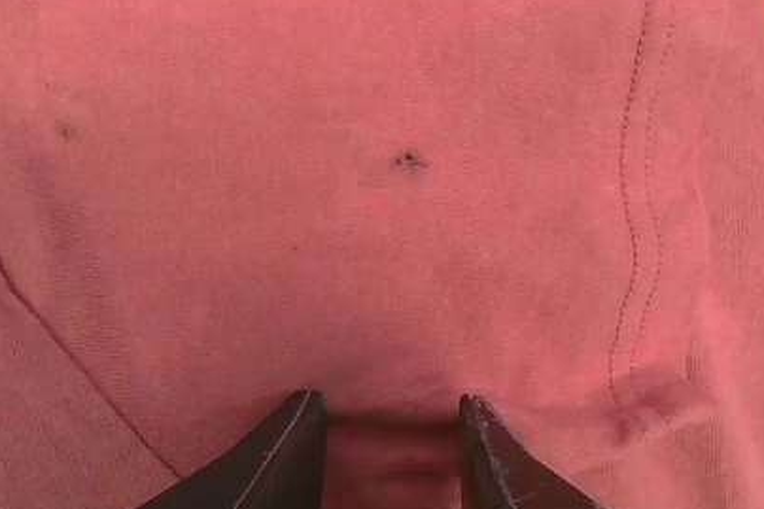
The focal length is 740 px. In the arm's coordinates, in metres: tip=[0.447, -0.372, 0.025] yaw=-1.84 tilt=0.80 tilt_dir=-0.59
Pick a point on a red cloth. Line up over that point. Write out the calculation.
Red cloth: at (205, 123)
Where the gripper would land: (386, 404)
Gap right in the image ≈ -0.034 m
Gap up in the image ≈ 0.056 m
Image right, in the arm's axes = (cos(yaw), sin(yaw)) = (cos(-1.84), sin(-1.84)) = (-0.266, -0.964)
Image up, in the arm's axes = (-sin(yaw), cos(yaw)) = (0.964, -0.266)
Move = gap right · image right + gap up · image up = -0.034 · (-0.266, -0.964) + 0.056 · (0.964, -0.266) = (0.063, 0.018) m
New position = tip + move = (0.447, -0.372) + (0.063, 0.018) = (0.510, -0.354) m
Length of the move = √(0.063² + 0.018²) = 0.066 m
Lined up before the move (within 0.02 m)? 0.066 ≥ 0.02, so no
